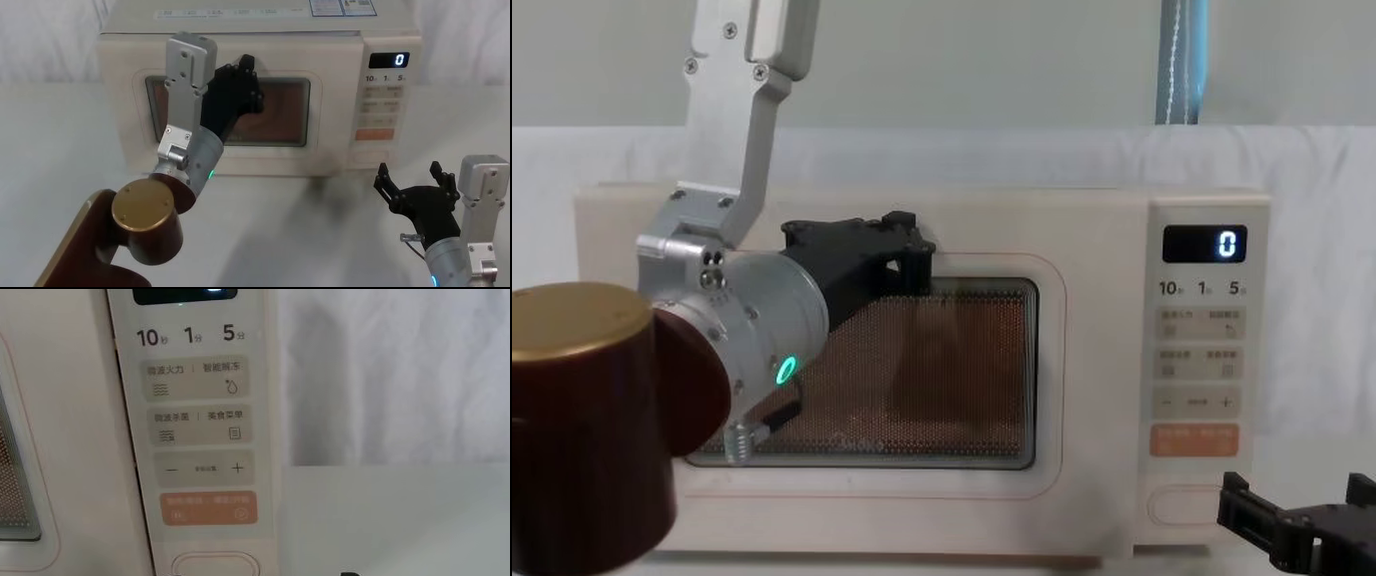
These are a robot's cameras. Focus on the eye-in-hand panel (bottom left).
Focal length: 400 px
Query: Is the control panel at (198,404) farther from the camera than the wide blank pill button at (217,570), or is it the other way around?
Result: the wide blank pill button
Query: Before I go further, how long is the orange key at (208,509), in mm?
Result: about 59 mm
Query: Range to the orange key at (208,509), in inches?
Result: about 9.5 in
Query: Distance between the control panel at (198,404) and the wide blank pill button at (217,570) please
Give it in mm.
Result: about 113 mm
